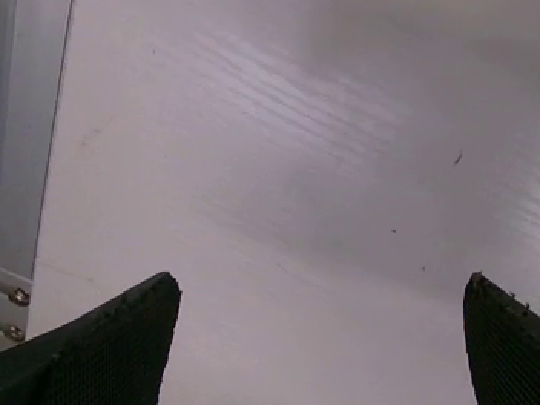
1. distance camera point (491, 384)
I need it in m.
Estimated at 0.115 meters.
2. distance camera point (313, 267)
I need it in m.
Estimated at 0.236 meters.
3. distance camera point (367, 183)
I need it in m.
Estimated at 0.209 meters.
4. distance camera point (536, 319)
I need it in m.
Estimated at 0.107 meters.
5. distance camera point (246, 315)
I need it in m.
Estimated at 0.259 meters.
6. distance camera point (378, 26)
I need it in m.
Estimated at 0.180 meters.
